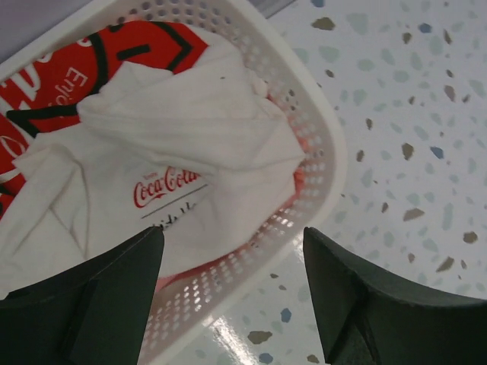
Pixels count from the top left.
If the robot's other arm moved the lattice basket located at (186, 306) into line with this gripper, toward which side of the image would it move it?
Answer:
right
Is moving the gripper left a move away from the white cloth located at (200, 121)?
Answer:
No.
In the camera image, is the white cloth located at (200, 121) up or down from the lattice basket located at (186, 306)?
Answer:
up
